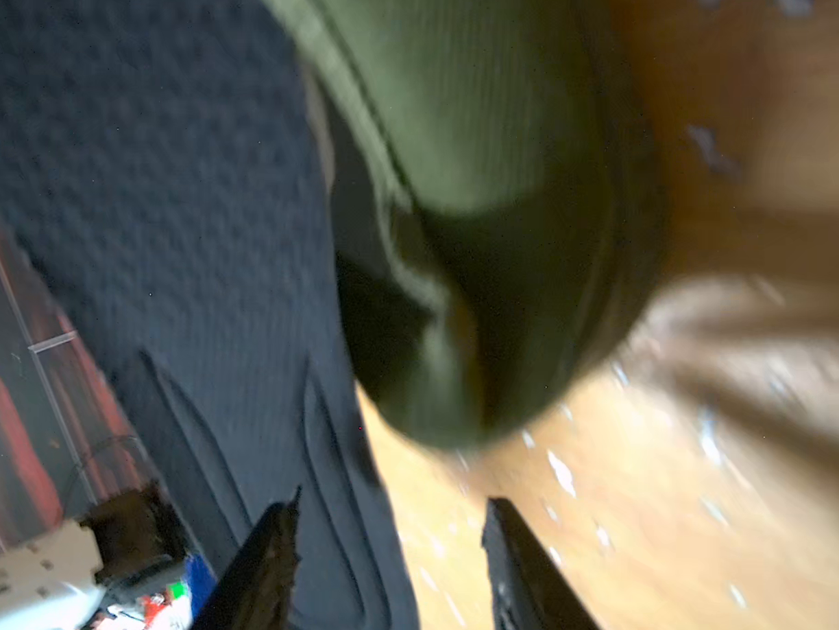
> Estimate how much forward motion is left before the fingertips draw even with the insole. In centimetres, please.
Only counting the approach direction, the insole is forward of the fingertip plane by 0.7 cm.
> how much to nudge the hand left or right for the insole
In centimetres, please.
Seen from the wrist camera, the insole is offset from the fingertips by 3.7 cm left.
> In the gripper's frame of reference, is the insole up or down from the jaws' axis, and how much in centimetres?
To line the gripper up with the insole in its own frame, it must move 8.2 cm up.
